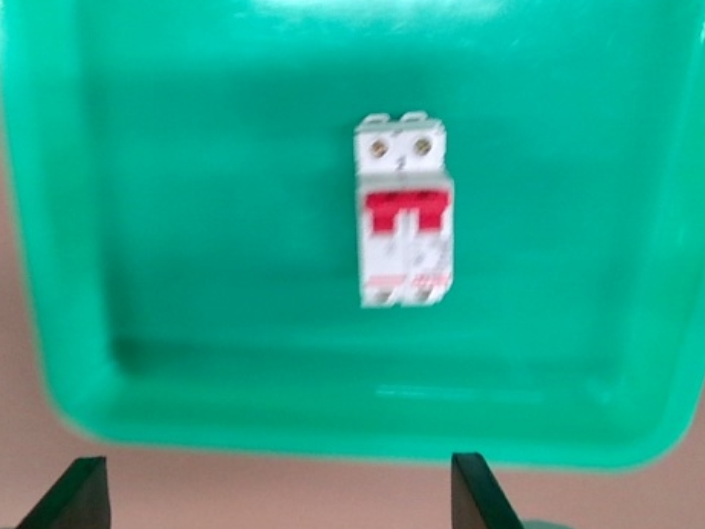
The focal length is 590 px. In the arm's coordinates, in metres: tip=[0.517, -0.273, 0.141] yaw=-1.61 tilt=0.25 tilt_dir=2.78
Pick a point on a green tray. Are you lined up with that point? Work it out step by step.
Green tray: at (194, 45)
Where the gripper would land: (317, 265)
Gap right in the picture ≈ -0.056 m
Gap up in the picture ≈ 0.108 m
Picture right, in the arm's axes = (cos(yaw), sin(yaw)) = (cos(-1.61), sin(-1.61)) = (-0.039, -0.999)
Picture up, in the arm's axes = (-sin(yaw), cos(yaw)) = (0.999, -0.039)
Move = gap right · picture right + gap up · picture up = -0.056 · (-0.039, -0.999) + 0.108 · (0.999, -0.039) = (0.110, 0.052) m
New position = tip + move = (0.517, -0.273) + (0.110, 0.052) = (0.627, -0.221) m
Distance to move = √(0.110² + 0.052²) = 0.122 m
Lined up (within 0.02 m)? 0.122 ≥ 0.02, so no
